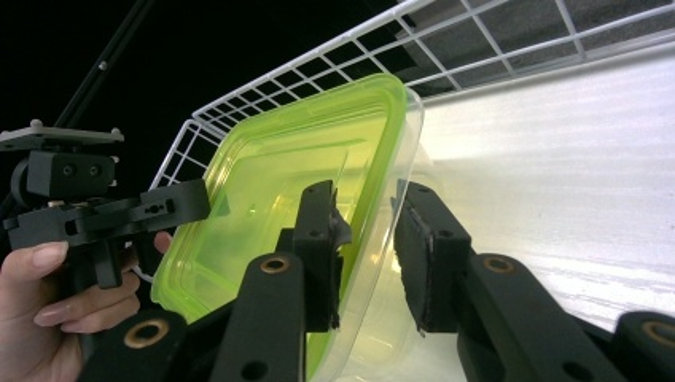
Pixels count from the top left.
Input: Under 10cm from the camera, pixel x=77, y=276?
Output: No
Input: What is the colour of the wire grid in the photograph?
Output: The wire grid is white.
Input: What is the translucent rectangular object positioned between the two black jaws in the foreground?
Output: It is a plastic container with a lid.
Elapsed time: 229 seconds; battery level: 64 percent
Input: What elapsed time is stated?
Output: The stated elapsed time is 229 seconds.
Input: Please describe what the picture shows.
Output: A black gripper in the foreground has its jaws on either side of the edge of a clear plastic container with a green lid, beside a white wire grid, while a hand at the left holds another black device.
